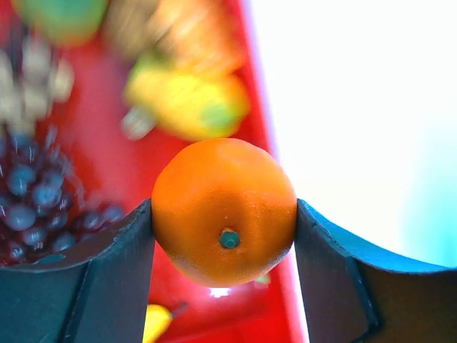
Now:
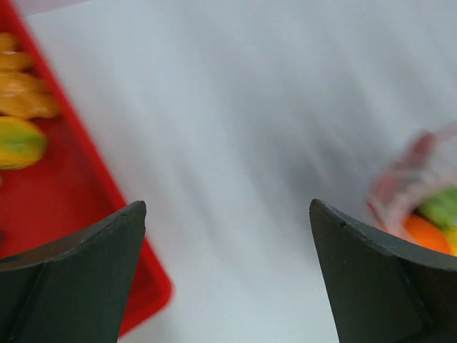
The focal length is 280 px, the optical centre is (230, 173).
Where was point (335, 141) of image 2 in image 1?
out of view
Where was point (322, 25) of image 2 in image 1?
out of view
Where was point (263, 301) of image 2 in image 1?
out of view
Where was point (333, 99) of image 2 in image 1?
out of view
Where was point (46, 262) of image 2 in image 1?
on the gripper
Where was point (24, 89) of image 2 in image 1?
[217, 67]
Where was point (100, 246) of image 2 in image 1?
on the gripper
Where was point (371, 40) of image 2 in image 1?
out of view
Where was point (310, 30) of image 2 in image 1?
out of view
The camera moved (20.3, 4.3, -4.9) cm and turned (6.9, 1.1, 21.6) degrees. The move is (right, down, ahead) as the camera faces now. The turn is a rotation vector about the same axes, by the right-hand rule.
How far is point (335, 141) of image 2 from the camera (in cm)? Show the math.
In image 1: out of view, so can't triangulate
Estimated depth: about 45.0 cm
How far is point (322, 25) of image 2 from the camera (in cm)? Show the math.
In image 1: out of view, so can't triangulate
Estimated depth: about 48.7 cm
